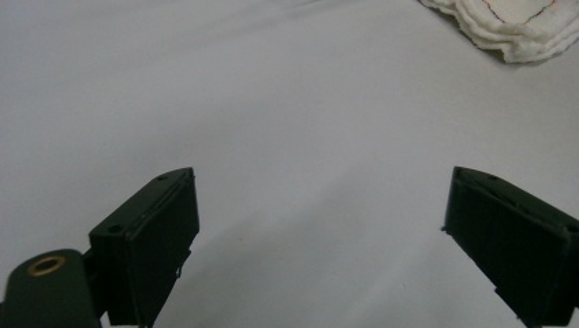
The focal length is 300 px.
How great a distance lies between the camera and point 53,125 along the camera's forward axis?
0.482ft

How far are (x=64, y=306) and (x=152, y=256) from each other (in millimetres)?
20

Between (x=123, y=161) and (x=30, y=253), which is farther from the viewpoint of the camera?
(x=123, y=161)

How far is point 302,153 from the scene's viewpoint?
0.512 feet

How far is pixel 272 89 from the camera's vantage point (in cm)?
18.2

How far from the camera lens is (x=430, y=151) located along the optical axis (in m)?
0.169

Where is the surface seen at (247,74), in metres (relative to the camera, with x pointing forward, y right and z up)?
(0.187, -0.026, 0.056)

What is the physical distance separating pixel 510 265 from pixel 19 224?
0.550 feet

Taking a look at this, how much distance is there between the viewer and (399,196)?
0.486ft

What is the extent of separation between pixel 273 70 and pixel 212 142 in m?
0.071

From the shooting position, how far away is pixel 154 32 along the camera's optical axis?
20.0cm

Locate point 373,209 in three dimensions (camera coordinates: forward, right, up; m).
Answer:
(0.142, 0.041, -0.022)

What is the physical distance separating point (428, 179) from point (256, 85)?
4.44 inches

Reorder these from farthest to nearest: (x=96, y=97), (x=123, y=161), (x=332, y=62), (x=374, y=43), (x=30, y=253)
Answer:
(x=374, y=43) → (x=332, y=62) → (x=96, y=97) → (x=123, y=161) → (x=30, y=253)

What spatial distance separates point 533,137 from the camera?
0.187 metres

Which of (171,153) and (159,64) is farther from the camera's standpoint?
(159,64)

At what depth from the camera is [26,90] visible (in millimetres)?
157
